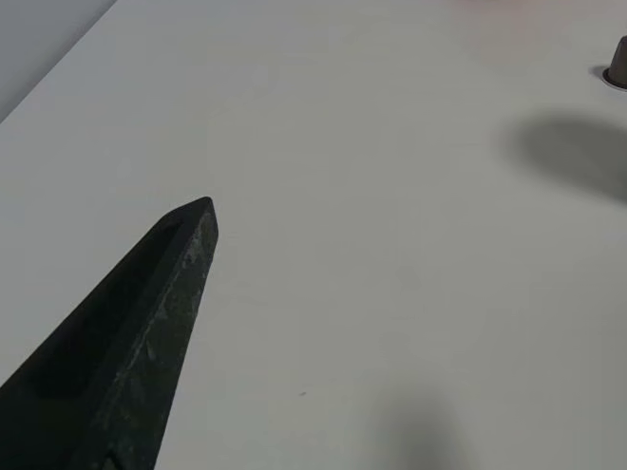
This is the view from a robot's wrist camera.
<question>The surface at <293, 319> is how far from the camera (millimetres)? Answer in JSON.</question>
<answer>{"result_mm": 244}</answer>
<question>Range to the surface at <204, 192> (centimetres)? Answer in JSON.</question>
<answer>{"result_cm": 31.7}</answer>
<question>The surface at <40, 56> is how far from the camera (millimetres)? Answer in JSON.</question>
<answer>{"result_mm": 459}</answer>
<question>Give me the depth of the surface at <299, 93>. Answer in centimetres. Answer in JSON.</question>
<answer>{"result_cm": 39.1}</answer>
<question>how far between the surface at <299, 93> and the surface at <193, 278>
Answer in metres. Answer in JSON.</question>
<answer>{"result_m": 0.294}</answer>
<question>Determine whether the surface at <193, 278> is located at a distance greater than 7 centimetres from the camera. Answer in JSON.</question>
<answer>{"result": true}</answer>
